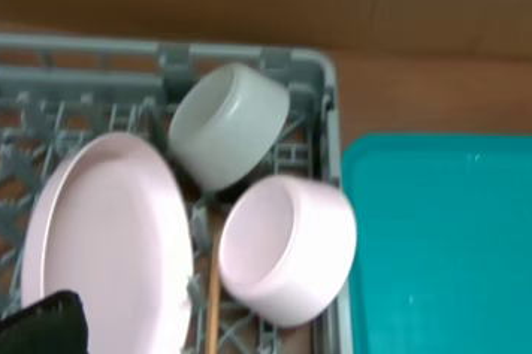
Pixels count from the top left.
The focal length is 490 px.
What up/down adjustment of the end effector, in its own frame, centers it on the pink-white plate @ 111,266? Move 14.9cm down.
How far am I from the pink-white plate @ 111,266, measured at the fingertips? The pink-white plate @ 111,266 is 28.2cm away.
